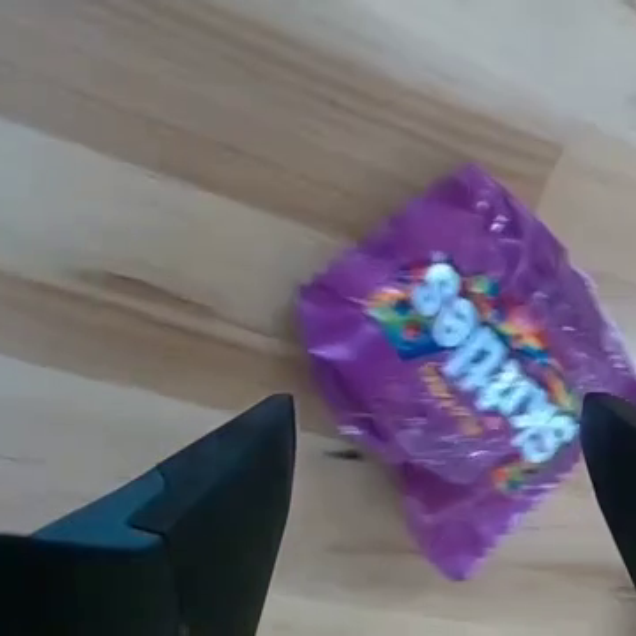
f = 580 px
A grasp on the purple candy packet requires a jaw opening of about 6.7 centimeters.
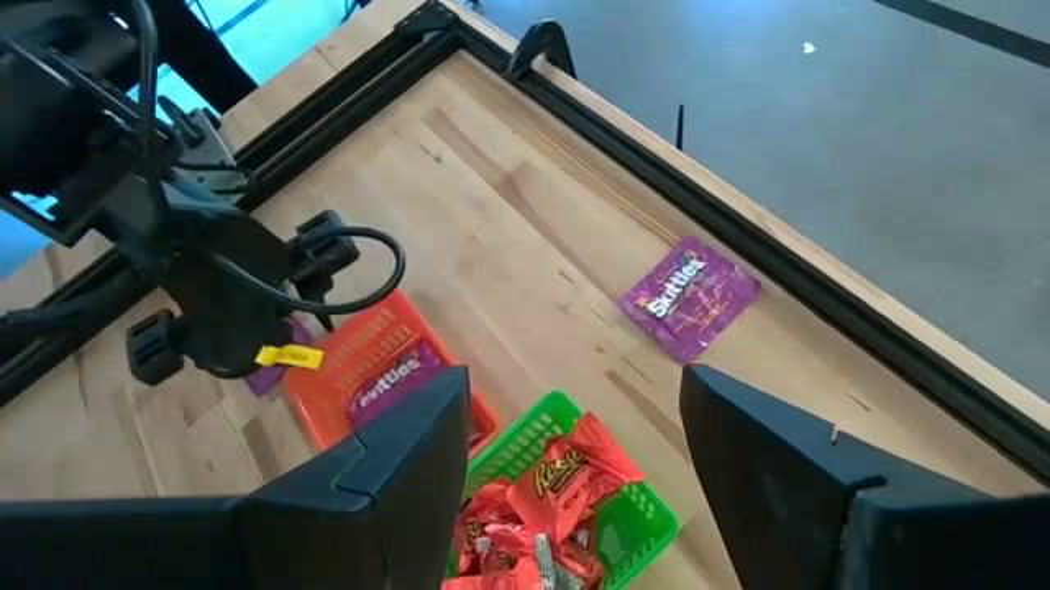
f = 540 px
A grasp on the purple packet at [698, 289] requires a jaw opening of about 8.4 centimeters.
